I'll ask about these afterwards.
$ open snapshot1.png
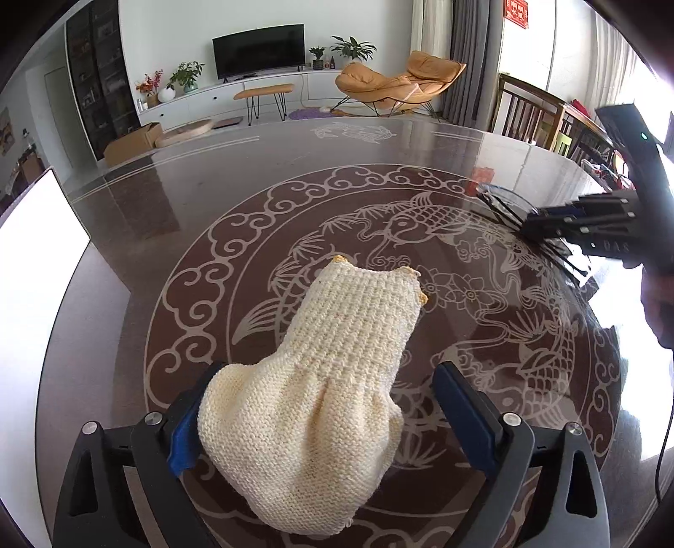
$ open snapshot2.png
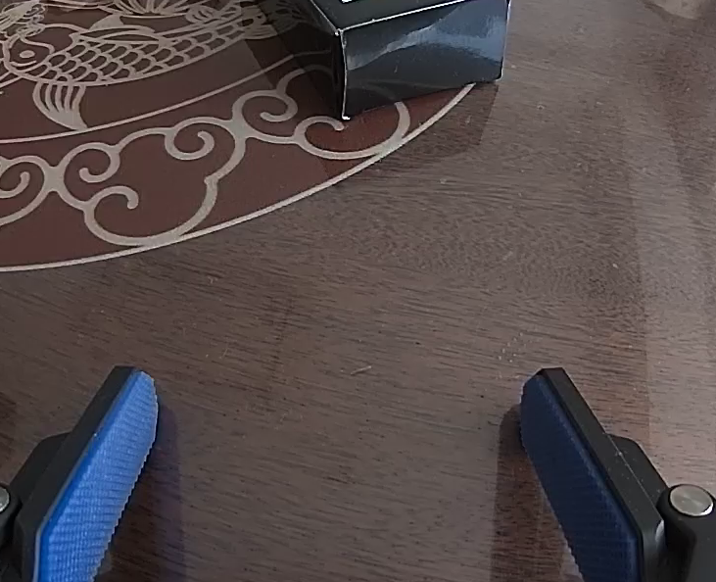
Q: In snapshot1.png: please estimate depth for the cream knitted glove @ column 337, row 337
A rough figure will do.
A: 94 mm
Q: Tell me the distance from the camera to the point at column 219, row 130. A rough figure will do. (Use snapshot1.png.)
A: 1812 mm
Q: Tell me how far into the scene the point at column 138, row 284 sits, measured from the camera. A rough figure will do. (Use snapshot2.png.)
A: 140 mm
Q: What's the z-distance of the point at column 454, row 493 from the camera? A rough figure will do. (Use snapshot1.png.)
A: 78 mm
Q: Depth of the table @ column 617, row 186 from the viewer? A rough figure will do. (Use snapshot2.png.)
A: 162 mm
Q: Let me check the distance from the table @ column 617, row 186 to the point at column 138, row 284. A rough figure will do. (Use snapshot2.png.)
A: 134 mm
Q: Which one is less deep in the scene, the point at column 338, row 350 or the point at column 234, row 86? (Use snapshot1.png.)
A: The point at column 338, row 350
